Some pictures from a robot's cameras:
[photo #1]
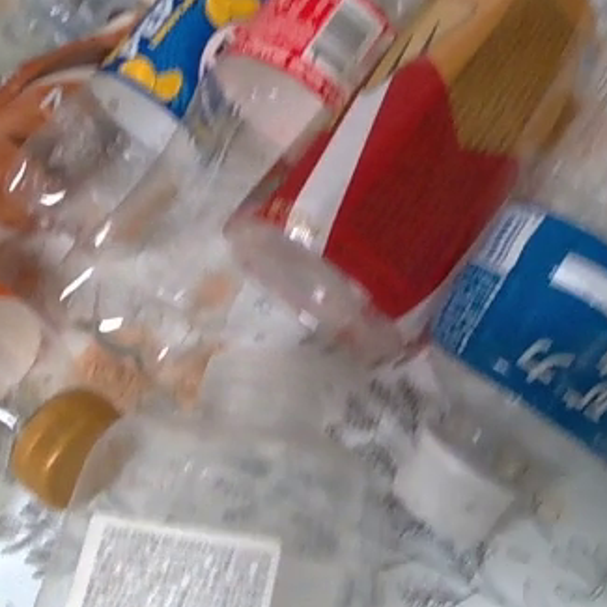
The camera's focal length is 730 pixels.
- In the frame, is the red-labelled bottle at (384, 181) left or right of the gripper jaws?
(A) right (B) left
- A
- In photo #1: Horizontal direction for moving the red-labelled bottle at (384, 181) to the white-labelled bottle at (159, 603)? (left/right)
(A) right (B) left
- B
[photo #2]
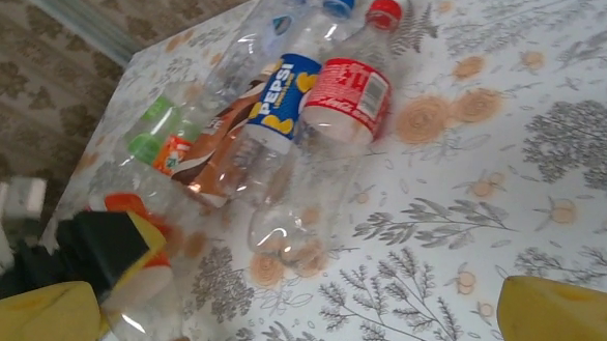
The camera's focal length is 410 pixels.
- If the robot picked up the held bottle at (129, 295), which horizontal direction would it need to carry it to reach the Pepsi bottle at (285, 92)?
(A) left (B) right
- B
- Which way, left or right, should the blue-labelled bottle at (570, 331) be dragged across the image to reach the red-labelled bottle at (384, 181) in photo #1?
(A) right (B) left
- B
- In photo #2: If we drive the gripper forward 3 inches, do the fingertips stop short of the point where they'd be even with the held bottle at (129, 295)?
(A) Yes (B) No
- A
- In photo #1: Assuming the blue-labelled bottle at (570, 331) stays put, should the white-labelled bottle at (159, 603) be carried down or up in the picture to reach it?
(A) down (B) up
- B
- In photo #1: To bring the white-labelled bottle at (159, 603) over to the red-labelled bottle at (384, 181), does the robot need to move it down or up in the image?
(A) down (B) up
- B
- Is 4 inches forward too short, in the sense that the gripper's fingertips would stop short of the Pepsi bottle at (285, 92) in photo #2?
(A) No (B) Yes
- B
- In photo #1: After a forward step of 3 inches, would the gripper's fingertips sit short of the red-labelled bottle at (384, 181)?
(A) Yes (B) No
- A
